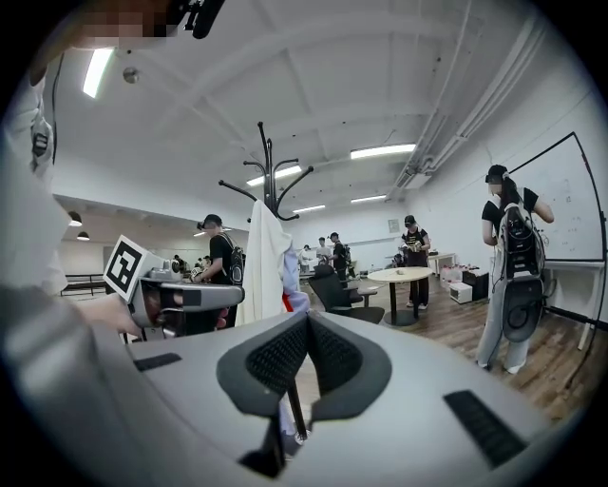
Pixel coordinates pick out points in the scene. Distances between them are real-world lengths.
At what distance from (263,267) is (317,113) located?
307.9 centimetres

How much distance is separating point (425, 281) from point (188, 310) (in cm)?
290.8

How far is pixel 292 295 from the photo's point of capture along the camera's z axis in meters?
0.45

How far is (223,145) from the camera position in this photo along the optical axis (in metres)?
2.54

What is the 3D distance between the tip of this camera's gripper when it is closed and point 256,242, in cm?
33.2

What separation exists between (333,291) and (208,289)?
1787mm

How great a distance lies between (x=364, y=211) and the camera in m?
5.63

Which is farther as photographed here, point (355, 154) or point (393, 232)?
point (393, 232)

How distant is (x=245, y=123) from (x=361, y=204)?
4.89 meters

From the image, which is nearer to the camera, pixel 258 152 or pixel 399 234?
pixel 258 152

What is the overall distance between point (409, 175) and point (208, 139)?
4.90m

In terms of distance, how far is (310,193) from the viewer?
5216 mm

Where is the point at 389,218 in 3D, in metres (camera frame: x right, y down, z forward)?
(3.286, -1.005, 5.357)

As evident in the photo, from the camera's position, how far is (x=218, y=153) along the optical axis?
8.930 ft

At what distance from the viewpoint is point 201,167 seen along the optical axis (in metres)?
2.97

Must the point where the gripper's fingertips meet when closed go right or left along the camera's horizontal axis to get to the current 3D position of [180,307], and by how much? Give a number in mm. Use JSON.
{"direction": "left", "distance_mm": 141}

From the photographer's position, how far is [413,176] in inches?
123.99

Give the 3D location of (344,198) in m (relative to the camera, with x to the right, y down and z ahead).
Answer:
(1.460, -1.825, 5.655)

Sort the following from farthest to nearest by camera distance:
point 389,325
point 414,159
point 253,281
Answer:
point 414,159, point 389,325, point 253,281

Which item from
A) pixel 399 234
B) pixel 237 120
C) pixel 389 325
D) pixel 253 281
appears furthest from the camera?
pixel 399 234

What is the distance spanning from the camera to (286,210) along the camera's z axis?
242.24 inches

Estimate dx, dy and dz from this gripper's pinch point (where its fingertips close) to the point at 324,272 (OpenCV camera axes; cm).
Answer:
(22.2, 34.1, 180.9)

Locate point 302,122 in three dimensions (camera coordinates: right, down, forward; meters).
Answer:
(-0.116, -2.370, 2.353)

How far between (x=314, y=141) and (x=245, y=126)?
1507mm

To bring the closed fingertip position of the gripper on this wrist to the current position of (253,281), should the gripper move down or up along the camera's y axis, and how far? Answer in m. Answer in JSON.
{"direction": "down", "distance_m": 0.051}

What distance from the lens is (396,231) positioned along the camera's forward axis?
5.27m

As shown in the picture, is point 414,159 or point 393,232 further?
point 393,232
